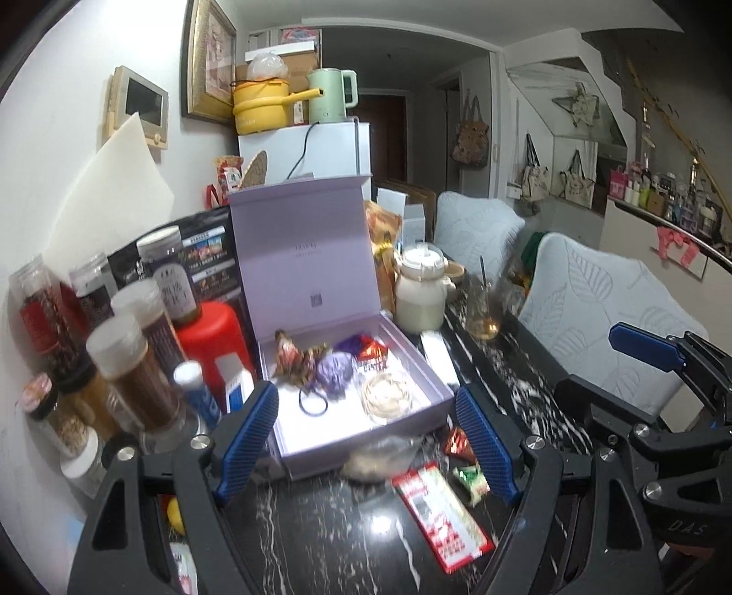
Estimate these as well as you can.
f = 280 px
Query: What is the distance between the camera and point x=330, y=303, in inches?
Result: about 18.4 inches
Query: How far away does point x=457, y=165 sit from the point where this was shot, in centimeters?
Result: about 258.9 centimeters
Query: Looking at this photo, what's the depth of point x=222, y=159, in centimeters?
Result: about 68.7 centimeters
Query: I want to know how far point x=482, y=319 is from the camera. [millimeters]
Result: about 496 millimeters
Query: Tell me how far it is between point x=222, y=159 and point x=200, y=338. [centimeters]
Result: about 67.2 centimeters
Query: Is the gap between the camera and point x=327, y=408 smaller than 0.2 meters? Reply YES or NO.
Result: NO
